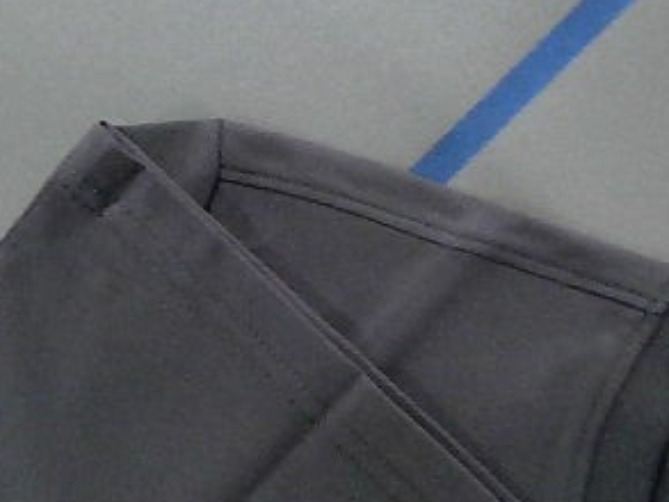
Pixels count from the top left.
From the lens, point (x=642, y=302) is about 27.7 cm away.
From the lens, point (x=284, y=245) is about 29.7 cm away.
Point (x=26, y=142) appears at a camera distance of 31.6 cm.
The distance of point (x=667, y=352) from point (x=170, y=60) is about 16.0 cm.
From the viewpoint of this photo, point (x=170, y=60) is 30.7 cm away.
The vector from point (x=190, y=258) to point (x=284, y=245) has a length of 2.8 cm.
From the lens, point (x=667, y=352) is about 27.7 cm away.
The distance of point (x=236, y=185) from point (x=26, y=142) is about 6.9 cm.
